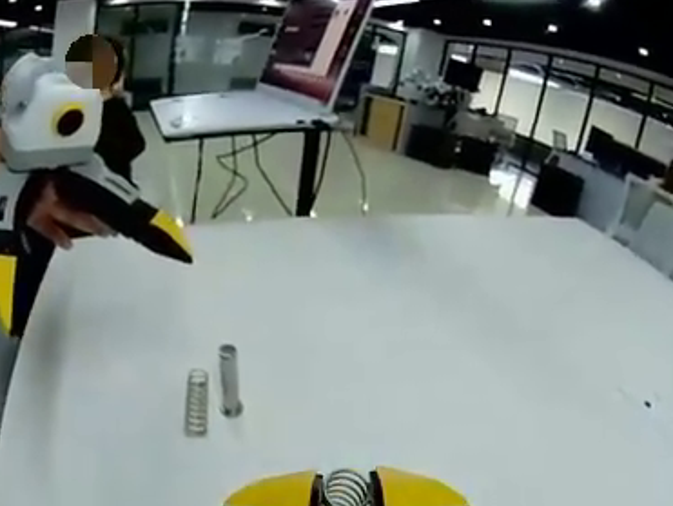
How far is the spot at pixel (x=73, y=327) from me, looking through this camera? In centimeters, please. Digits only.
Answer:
30.0
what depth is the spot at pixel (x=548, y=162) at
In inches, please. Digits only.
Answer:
165.3
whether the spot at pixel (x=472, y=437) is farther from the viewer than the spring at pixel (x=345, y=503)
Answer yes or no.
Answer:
yes
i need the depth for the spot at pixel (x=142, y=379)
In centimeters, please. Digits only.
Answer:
26.2
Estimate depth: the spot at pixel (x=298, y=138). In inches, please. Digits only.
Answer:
172.4
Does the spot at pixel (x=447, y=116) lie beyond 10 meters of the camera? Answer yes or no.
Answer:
no
